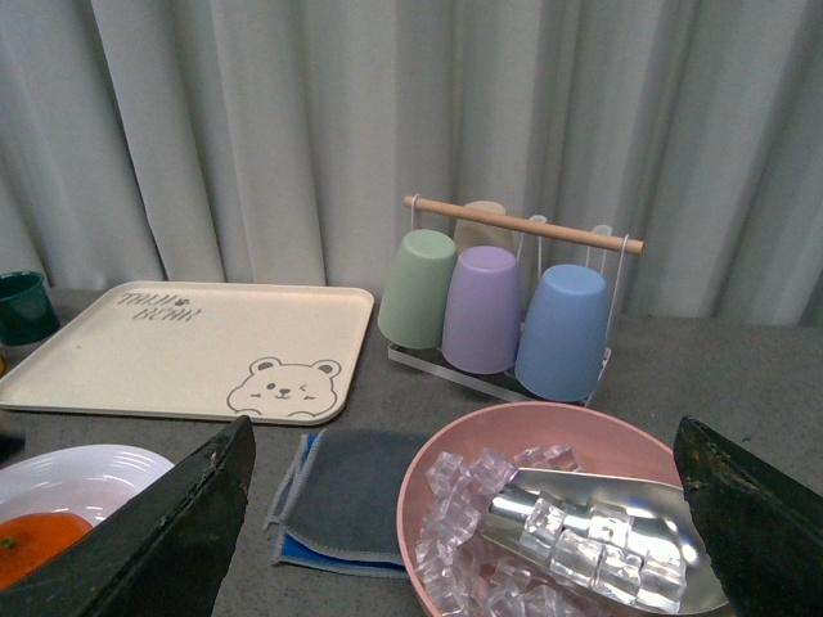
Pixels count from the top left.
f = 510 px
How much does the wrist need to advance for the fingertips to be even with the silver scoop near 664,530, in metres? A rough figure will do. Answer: 0.12m
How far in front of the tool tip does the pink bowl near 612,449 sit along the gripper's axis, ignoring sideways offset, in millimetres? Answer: 197mm
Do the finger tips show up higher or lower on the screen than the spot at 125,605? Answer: higher
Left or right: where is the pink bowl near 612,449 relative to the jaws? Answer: right
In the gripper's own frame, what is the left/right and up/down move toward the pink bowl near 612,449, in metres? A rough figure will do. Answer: right by 0.14m and down by 0.20m
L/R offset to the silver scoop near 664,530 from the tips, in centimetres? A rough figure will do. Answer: right by 14cm
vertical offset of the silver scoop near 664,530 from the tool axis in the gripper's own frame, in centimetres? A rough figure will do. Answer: down by 18cm
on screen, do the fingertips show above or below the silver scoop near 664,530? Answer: above
